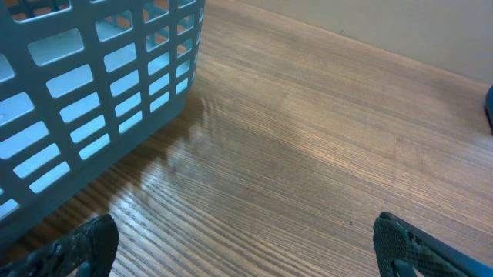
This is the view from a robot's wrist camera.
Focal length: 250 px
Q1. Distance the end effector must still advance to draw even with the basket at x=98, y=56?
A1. 0.088m.

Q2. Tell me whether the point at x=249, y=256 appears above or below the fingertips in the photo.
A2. Below.

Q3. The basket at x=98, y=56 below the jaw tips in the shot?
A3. No.

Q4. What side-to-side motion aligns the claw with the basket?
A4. Left: 0.091m.

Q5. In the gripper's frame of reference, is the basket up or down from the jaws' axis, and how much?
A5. Up: 0.051m.

